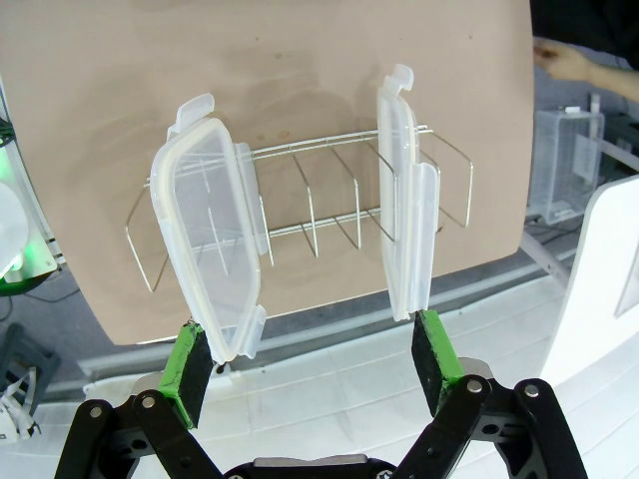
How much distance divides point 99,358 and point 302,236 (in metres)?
1.717

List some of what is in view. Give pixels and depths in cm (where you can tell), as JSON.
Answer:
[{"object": "rack", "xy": [312, 200], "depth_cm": 38.7}, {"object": "lids", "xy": [211, 225]}]

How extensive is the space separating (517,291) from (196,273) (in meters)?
1.999

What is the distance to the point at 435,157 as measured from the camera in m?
0.387

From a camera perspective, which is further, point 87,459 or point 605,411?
point 605,411

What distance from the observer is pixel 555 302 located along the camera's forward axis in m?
1.698

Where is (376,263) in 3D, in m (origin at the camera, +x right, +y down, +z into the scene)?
(0.065, 0.022, 0.441)

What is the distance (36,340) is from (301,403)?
1.429 m

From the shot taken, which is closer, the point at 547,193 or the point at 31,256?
the point at 31,256

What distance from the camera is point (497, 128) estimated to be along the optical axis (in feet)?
1.260

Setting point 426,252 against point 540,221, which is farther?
point 540,221

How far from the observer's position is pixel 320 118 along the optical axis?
347 mm

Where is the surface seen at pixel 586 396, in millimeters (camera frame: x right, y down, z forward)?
(975, 560, 1006)

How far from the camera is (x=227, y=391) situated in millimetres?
1554

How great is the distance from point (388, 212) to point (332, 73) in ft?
0.518

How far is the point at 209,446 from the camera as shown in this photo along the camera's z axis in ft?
4.299

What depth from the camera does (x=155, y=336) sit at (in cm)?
43.4

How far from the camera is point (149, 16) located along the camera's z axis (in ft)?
0.879
